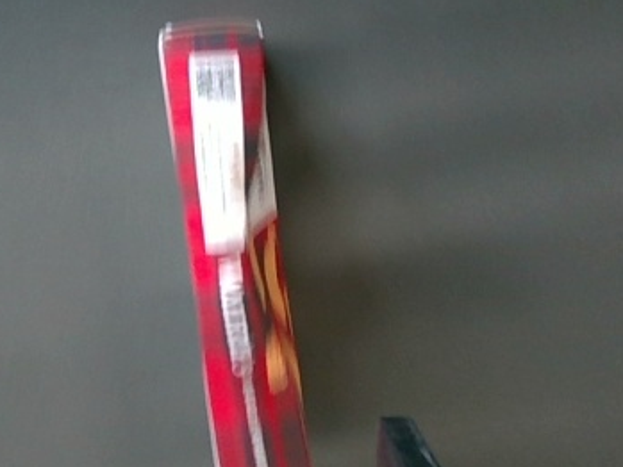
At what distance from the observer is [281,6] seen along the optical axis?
36.0 cm

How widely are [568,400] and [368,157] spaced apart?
0.583ft

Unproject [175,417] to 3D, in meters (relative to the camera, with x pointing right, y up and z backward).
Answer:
(-0.079, -0.107, -0.398)

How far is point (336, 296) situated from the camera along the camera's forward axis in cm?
39.2

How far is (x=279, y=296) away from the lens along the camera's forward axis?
1.051ft

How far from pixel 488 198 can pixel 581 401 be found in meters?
0.128

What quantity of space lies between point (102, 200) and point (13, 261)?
2.47 inches

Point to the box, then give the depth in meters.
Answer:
(241, 282), 0.282 meters

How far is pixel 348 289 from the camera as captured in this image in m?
0.392

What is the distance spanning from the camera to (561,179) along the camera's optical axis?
389 millimetres

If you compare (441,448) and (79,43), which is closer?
(79,43)

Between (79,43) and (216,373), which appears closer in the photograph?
(216,373)

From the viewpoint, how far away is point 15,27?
0.351 m

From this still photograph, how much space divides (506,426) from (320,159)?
18.5cm

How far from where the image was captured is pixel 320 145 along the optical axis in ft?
1.231

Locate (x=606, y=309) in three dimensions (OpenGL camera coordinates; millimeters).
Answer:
(159, -41, -404)

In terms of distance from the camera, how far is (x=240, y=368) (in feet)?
0.952
